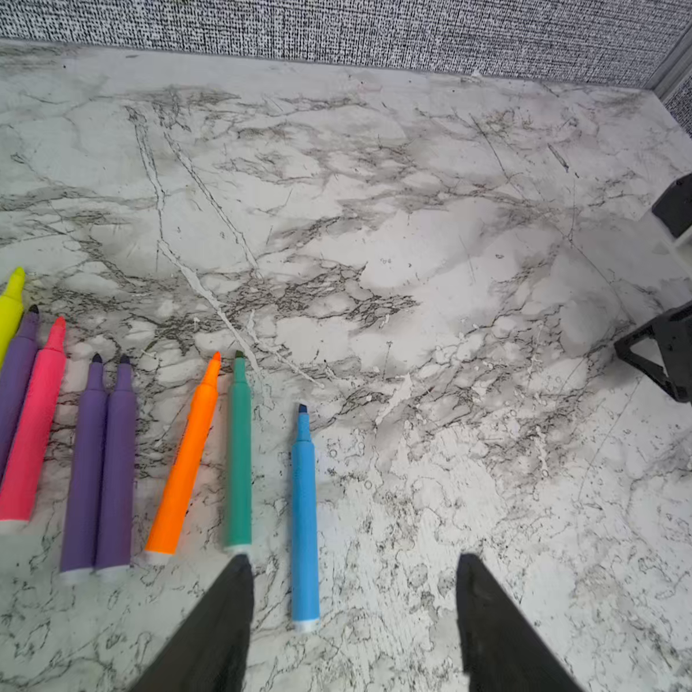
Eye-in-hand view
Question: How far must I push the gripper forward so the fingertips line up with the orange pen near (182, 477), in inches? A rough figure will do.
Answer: ~4 in

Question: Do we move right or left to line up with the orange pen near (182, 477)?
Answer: Left

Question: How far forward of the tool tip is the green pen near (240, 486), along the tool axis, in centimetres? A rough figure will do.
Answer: ~11 cm

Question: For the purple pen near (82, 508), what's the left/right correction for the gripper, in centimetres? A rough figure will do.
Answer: 15 cm to the left

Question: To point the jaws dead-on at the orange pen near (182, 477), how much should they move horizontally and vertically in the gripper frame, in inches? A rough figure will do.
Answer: 4 in to the left / 3 in down

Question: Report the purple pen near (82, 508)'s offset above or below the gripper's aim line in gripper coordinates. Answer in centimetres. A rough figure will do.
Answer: 8 cm down

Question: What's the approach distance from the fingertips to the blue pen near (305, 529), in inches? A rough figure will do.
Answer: ~4 in

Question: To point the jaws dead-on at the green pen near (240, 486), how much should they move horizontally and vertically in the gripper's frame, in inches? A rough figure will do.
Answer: 3 in to the left / 3 in down

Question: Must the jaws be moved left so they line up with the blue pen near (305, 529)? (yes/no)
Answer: Yes

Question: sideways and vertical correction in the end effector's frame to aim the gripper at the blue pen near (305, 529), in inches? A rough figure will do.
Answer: 1 in to the left / 4 in down

